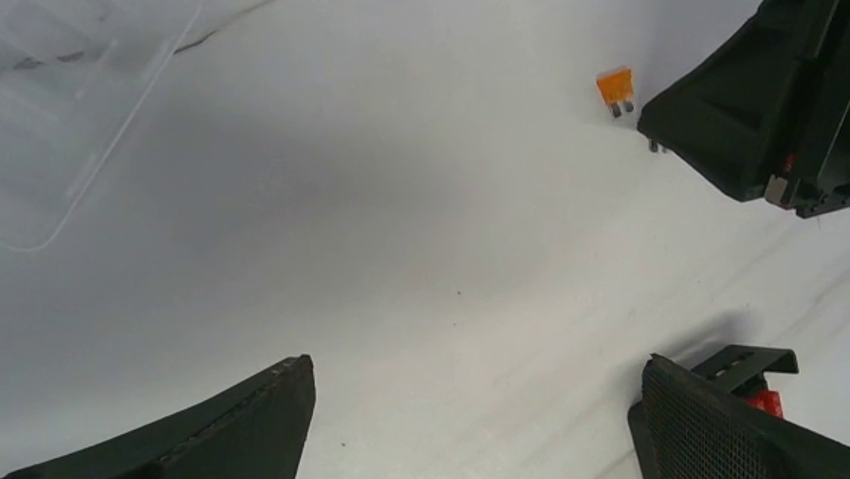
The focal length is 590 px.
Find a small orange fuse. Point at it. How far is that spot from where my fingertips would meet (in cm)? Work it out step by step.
Where the fingertips would meet: at (452, 363), depth ≈ 15.0 cm
Small orange fuse: at (615, 82), depth ≈ 26.8 cm
Forward = object depth - fingertip depth = 26.8 - 15.0 = 11.8 cm
Right of the fingertips ≈ 7.0 cm
Down from the fingertips ≈ -11.5 cm
Straight-line distance = √(forward² + right² + down²) = √(11.8² + 7.0² + (-11.5)²) = 17.9 cm
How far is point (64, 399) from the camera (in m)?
0.17
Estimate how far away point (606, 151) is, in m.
0.27
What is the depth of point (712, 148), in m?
0.24
